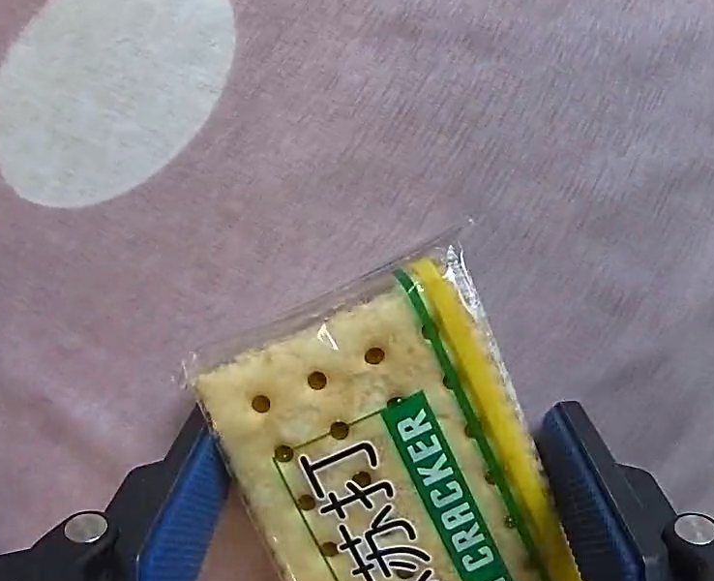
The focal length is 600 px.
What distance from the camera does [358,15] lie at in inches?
5.05

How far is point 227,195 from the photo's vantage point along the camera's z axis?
0.13m

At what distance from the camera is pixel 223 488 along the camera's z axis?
0.11m

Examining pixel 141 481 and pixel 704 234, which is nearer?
pixel 141 481

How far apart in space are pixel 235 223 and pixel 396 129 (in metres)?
0.04

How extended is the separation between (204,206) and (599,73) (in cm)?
9.5

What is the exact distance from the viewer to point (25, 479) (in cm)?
12.6

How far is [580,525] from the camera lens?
88 mm

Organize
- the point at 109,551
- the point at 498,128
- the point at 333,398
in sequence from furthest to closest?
1. the point at 498,128
2. the point at 333,398
3. the point at 109,551

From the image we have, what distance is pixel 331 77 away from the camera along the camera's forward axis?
0.13 meters

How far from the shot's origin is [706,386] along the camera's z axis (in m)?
0.12

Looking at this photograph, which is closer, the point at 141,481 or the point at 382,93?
the point at 141,481

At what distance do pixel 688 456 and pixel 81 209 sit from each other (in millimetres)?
151

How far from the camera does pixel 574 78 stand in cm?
12.4

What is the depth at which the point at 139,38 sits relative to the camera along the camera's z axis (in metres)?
0.13

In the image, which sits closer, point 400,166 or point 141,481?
point 141,481

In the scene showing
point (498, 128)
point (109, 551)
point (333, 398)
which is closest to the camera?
point (109, 551)

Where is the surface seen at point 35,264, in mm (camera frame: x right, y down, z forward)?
(-78, -5, 130)

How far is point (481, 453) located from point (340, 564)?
3.3 cm

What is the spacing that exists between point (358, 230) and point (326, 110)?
0.03 meters

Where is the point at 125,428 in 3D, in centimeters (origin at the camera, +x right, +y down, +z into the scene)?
(-5.2, 3.1, 12.6)

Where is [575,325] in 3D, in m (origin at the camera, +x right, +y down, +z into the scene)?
(0.046, 0.008, 0.120)

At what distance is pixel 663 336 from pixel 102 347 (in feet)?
0.41
